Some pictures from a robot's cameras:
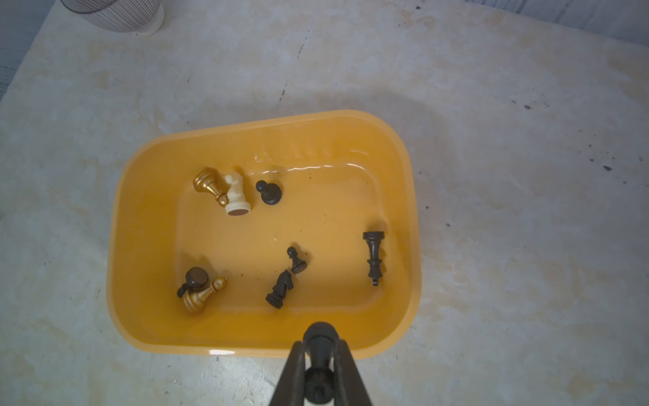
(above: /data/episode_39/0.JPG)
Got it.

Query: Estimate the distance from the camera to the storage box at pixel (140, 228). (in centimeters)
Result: about 20.6 cm
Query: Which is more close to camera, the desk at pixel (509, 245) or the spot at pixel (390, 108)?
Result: the desk at pixel (509, 245)
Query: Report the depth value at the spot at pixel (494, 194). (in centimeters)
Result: about 20.7 cm
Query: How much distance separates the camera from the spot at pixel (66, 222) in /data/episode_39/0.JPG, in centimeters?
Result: about 28.7 cm
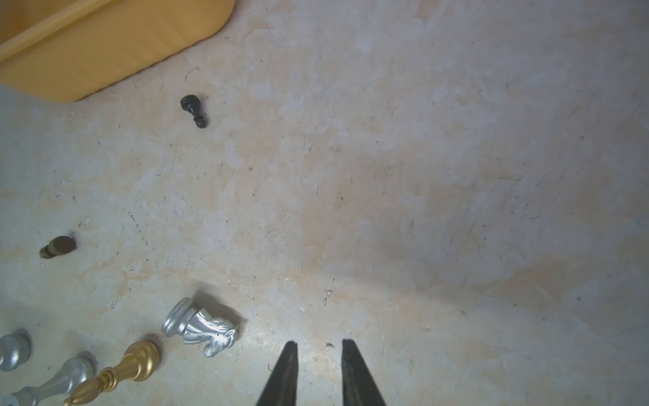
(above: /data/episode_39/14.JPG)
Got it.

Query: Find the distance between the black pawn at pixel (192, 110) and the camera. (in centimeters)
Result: about 19.3 cm
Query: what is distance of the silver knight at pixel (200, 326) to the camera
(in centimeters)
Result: about 17.2 cm
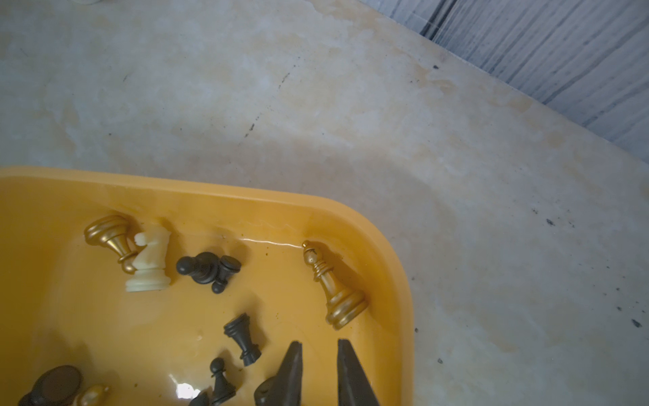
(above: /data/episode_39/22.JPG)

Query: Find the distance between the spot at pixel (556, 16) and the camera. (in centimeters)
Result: about 16.7 cm
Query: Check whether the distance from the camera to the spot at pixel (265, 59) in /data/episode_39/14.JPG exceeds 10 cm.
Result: yes
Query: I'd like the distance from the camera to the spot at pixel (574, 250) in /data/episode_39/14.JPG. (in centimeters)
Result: about 15.1 cm
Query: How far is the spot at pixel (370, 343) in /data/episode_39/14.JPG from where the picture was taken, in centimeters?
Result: about 16.8 cm
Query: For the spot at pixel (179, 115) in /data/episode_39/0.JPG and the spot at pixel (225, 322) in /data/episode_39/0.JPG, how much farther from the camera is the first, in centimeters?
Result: about 7.7 cm
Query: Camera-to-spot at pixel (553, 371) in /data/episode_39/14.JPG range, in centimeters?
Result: about 14.9 cm
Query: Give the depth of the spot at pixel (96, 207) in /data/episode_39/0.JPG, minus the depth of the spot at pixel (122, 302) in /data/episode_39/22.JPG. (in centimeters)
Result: 11.8 cm
